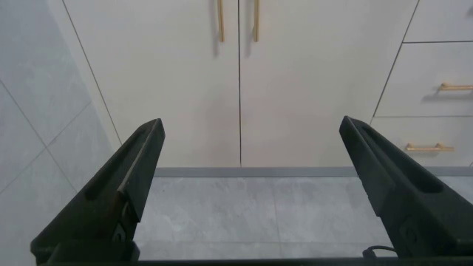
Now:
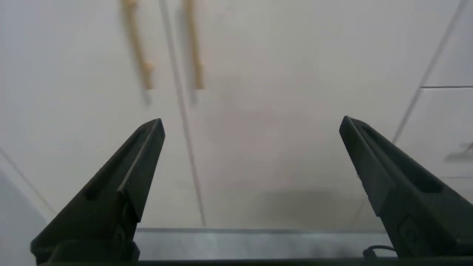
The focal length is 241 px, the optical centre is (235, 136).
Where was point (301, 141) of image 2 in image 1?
[320, 84]
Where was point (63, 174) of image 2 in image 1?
[142, 115]
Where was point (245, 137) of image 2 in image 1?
[282, 81]
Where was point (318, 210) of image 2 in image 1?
[330, 147]
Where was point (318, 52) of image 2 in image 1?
[335, 17]
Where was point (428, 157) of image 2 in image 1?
[409, 99]
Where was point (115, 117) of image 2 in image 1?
[193, 64]
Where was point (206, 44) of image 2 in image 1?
[264, 11]
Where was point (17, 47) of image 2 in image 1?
[140, 12]
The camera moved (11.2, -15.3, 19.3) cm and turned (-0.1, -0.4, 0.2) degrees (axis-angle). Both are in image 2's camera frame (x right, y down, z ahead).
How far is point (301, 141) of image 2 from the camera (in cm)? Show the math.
Match in image 1: (320, 84)
Lens distortion: small
Corrected for the turn = (320, 84) rotated by (0.1, 0.4, -0.2) degrees = (322, 83)
Parallax in y = 83 − 141 = -58 px
Pixels from centre = 83 − 136 = -53 px
Depth = (focal length × move down − pixels from centre × move ahead) / parallax = (241 × (-15.3) − (-53) × 19.3) / (-58) = (-3687.3 − (-1022.9)) / (-58) = -2664.4 / (-58) = 45.9 cm
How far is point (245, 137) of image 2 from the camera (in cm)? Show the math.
Match in image 1: (282, 81)
Lens distortion: small
Corrected for the turn = (282, 81) rotated by (0.1, 0.4, -0.2) degrees = (284, 80)
Parallax in y = 80 − 137 = -57 px
Pixels from centre = 80 − 136 = -56 px
Depth = (focal length × move down − pixels from centre × move ahead) / parallax = (241 × (-15.3) − (-56) × 19.3) / (-57) = (-3687.3 − (-1080.8)) / (-57) = -2606.5 / (-57) = 45.7 cm
